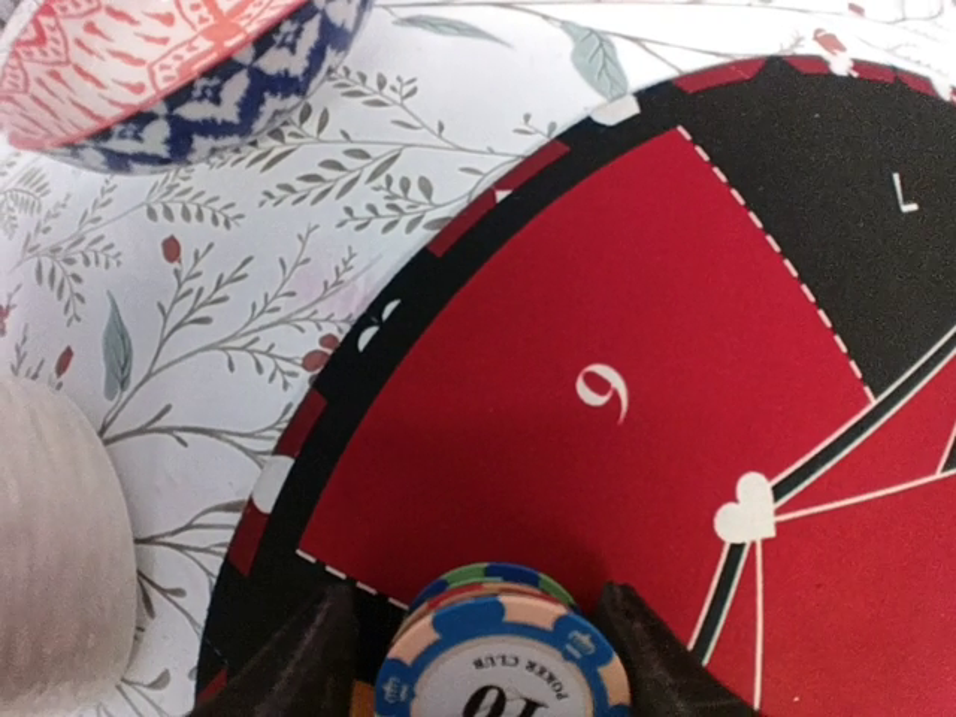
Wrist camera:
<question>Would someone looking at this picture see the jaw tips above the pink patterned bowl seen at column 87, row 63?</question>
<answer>no</answer>
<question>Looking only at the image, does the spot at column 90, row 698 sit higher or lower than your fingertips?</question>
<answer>lower</answer>
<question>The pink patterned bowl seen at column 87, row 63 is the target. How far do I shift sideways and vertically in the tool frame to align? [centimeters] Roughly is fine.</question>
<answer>left 12 centimeters, up 12 centimeters</answer>
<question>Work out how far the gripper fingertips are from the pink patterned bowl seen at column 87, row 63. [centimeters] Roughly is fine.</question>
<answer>19 centimeters</answer>
